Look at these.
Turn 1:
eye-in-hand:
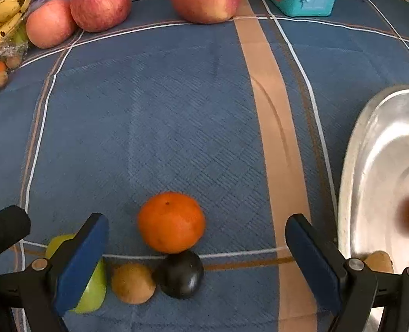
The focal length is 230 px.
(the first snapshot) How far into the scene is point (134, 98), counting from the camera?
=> 17.7 centimeters.
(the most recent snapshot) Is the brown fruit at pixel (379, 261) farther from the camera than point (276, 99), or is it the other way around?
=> Point (276, 99).
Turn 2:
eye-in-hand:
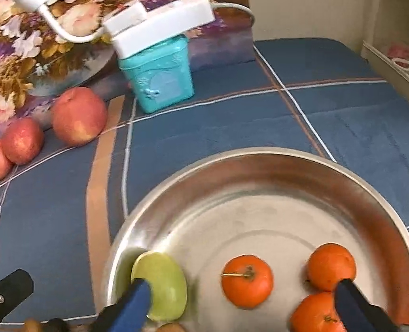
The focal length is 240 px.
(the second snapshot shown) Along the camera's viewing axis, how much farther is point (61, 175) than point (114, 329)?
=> 20.6 centimeters.
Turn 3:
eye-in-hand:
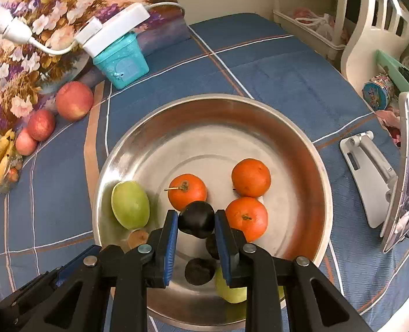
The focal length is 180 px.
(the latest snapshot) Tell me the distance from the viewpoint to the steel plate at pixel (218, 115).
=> 19.4 centimeters.
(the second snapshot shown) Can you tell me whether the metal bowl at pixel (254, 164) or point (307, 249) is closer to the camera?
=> Point (307, 249).
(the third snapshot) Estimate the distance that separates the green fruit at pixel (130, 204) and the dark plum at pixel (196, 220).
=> 7.5 centimeters.
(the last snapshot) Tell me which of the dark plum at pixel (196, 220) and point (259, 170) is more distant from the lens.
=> Point (259, 170).
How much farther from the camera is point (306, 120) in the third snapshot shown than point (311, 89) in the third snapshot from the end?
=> 2.4 centimeters.
